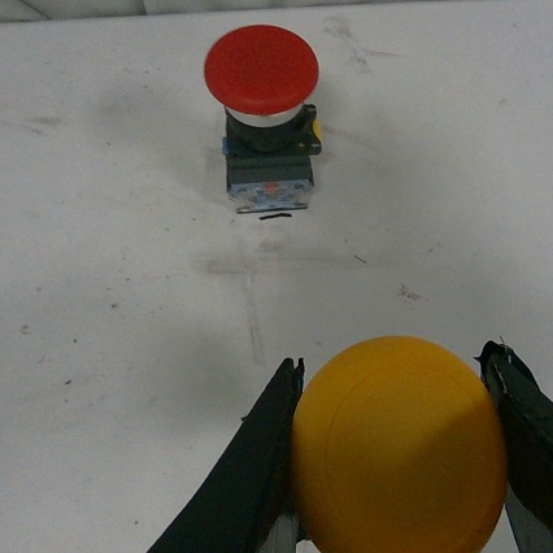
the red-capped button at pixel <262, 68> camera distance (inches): 7
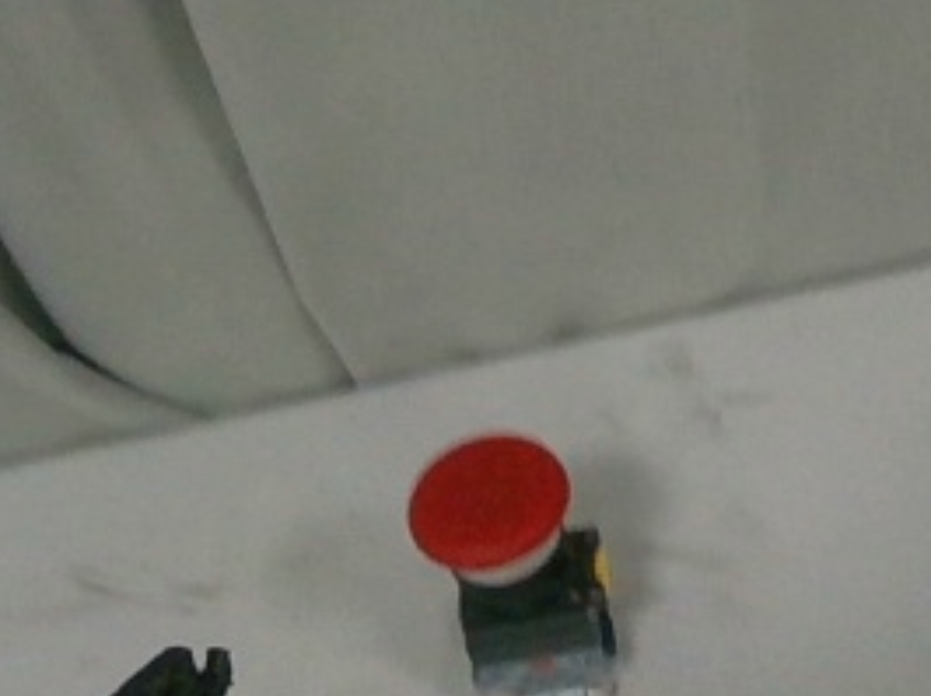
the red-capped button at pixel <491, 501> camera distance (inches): 13
